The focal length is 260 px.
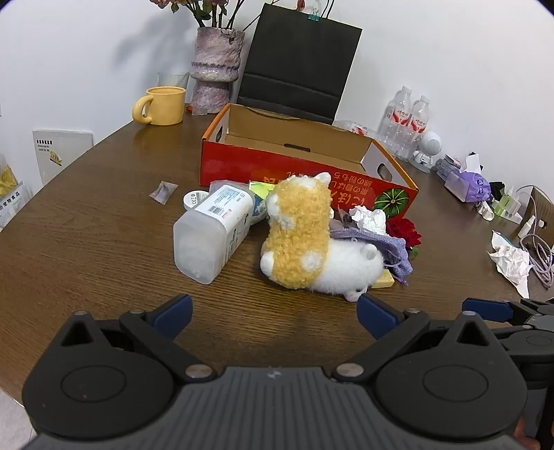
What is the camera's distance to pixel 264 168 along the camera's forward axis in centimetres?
33.5

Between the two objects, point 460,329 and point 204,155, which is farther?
point 204,155

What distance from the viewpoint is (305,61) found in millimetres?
533

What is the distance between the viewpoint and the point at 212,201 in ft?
0.731

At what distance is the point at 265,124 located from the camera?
0.508 meters

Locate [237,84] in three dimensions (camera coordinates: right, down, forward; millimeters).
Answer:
(-111, -428, 660)

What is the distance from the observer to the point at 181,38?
1.893 ft

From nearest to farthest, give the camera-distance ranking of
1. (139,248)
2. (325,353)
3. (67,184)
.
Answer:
(325,353) < (139,248) < (67,184)

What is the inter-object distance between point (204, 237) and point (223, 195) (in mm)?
50

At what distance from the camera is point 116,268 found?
0.713 ft

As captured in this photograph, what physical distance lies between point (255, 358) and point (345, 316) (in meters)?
0.100

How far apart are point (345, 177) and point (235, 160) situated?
0.492 feet

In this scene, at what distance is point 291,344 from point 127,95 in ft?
2.937

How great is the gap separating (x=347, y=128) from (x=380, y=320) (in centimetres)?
66.2

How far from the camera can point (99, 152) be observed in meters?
0.375

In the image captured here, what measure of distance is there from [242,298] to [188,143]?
0.355m

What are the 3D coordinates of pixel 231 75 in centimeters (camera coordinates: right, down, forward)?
(-11.2, -40.2, 57.2)

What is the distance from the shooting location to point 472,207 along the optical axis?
628 millimetres

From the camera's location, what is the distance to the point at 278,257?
0.728ft

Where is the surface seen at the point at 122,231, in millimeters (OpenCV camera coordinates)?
(-171, 0, 255)

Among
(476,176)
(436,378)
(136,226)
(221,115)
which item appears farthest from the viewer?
(476,176)

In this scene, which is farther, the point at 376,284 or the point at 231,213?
the point at 376,284

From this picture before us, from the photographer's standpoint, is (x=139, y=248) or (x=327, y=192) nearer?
(x=327, y=192)
